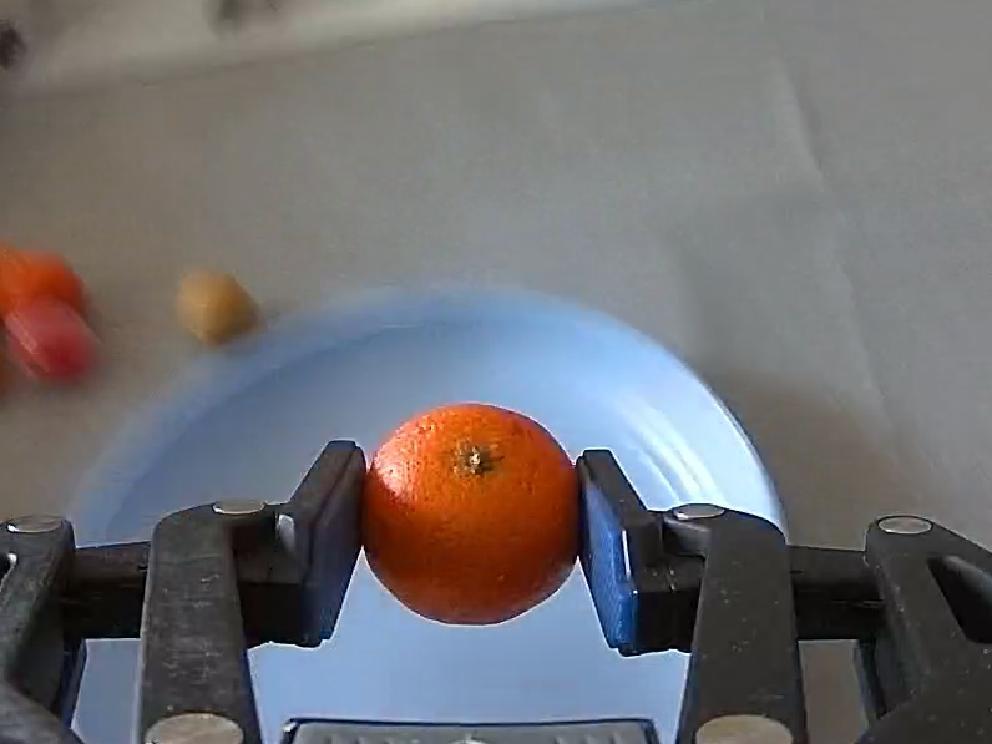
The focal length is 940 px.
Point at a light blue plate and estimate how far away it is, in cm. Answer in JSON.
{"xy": [254, 416], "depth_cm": 30.1}
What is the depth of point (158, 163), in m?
0.482
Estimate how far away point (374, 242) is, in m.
0.393
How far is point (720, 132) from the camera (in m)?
0.400
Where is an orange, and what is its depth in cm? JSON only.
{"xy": [469, 495], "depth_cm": 12.4}
